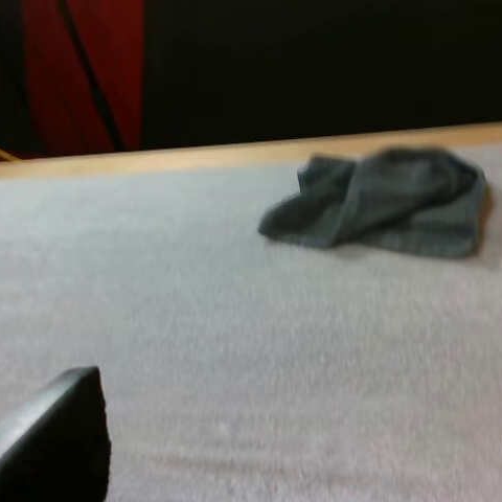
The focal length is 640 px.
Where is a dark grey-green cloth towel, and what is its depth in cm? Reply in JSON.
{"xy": [403, 199], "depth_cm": 68.7}
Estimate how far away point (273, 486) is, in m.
0.466
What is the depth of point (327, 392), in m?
0.524
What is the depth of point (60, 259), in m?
0.760
